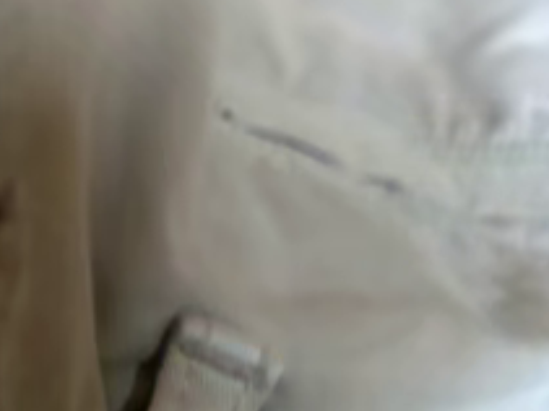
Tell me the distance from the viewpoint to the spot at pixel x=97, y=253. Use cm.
20.6 cm.
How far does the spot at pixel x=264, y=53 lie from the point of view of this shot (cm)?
21.6 cm.
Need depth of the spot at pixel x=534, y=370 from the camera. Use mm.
235 mm.
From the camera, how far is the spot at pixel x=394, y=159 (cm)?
22.6 cm.
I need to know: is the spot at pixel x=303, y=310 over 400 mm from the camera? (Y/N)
N.
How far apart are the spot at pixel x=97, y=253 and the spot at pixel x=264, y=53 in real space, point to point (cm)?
6.5 cm.
